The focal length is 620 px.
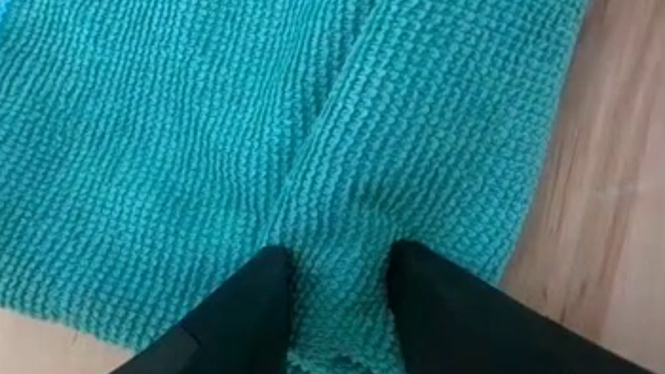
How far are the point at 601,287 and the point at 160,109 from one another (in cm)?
8.6

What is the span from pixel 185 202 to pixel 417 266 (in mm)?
45

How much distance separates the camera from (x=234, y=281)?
0.088 m

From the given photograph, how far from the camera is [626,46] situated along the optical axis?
11.2cm

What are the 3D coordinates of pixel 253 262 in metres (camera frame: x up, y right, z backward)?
(-0.012, -0.013, -0.098)

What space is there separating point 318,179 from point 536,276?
0.137 feet

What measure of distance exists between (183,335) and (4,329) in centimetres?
8.3

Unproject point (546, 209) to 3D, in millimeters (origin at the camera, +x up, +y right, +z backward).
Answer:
(-4, 36, -108)

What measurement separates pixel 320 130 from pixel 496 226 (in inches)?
1.31

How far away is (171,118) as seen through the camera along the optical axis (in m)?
0.118

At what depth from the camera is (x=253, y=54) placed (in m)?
0.117

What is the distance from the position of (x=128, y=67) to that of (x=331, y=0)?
0.142 ft

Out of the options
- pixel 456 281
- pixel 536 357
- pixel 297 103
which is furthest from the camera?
pixel 297 103

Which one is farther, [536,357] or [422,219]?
[422,219]

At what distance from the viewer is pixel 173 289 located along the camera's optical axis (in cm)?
10.9

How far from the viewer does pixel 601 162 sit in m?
0.111

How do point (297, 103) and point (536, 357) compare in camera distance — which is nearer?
point (536, 357)

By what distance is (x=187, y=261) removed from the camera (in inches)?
4.35

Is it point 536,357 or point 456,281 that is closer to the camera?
point 536,357

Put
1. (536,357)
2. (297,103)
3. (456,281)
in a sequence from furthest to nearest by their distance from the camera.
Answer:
(297,103), (456,281), (536,357)

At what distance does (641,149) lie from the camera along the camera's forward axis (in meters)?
0.109

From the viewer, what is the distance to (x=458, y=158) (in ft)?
0.336

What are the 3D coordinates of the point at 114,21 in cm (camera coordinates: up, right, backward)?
(3.4, -4.5, -12.2)
